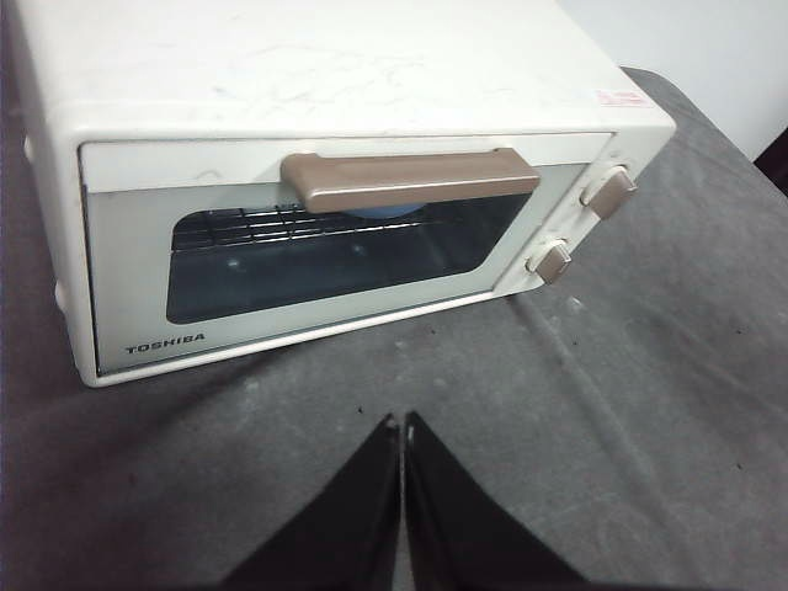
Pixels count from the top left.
Teleop here, how wide is the bar handle so I can set the jaws? 22 millimetres
depth of the bar handle 243 millimetres
